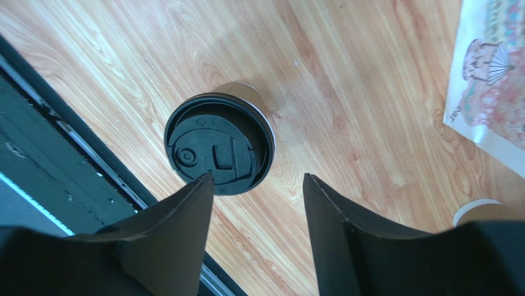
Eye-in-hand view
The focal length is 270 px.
To grasp the takeout coffee at [219, 148], the jaws have to slide left.
The depth of the takeout coffee at [219, 148] is 7.8 inches.
